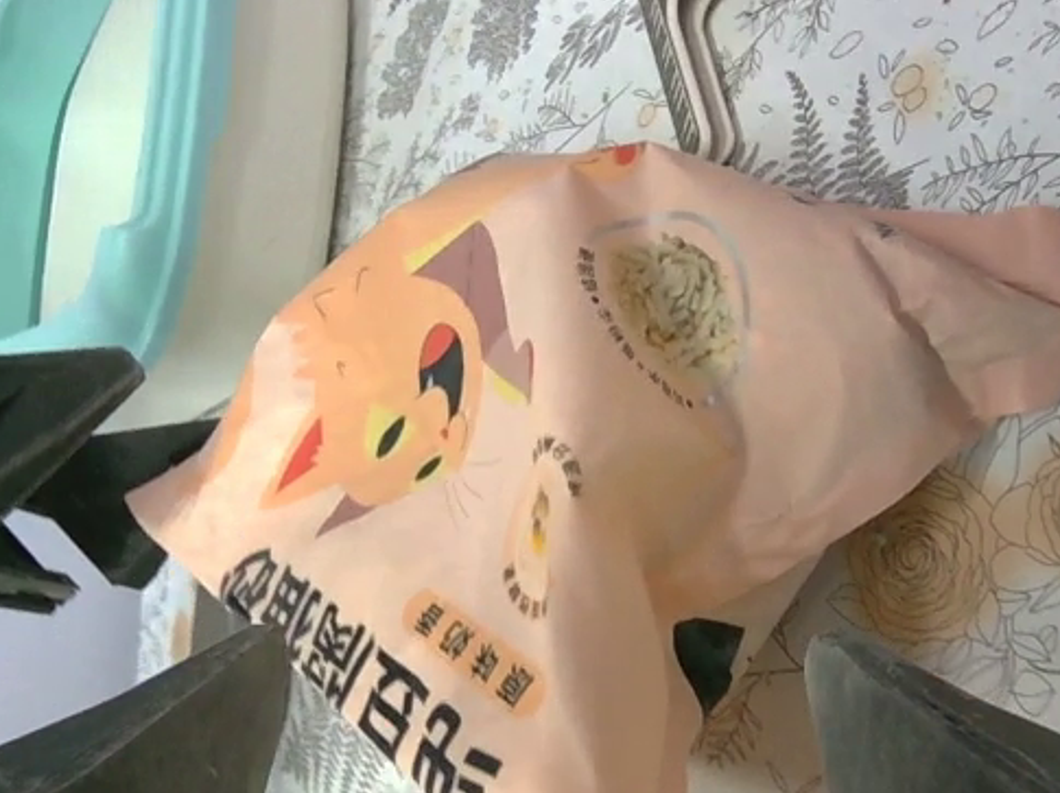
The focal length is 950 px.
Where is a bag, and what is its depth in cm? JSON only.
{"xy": [634, 363], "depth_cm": 20.9}
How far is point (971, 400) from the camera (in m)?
0.209
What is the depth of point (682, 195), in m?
0.225
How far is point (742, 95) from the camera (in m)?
0.293
